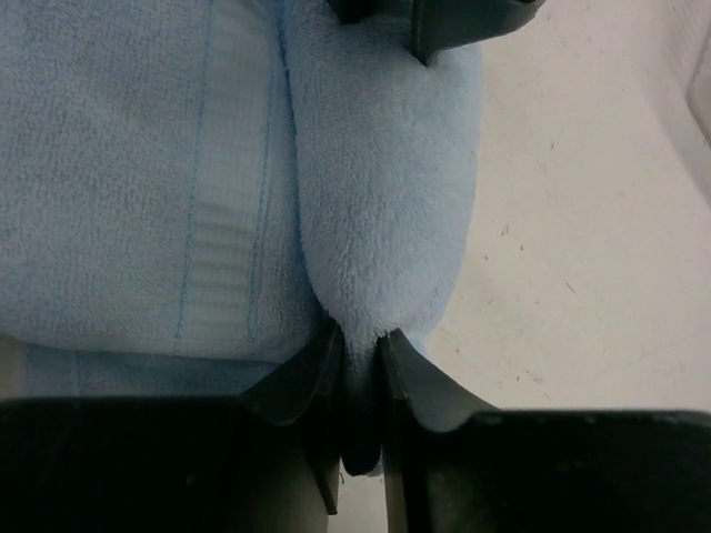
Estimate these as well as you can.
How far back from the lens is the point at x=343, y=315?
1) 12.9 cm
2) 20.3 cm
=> 1) 12.9 cm
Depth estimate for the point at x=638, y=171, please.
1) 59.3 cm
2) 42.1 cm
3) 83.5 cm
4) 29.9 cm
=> 4) 29.9 cm
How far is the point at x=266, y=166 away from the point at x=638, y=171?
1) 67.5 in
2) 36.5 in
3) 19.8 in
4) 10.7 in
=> 4) 10.7 in
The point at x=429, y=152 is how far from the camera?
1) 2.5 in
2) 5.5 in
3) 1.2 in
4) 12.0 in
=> 2) 5.5 in
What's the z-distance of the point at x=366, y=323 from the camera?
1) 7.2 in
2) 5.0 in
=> 2) 5.0 in
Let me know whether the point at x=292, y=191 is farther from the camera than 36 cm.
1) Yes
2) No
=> 2) No
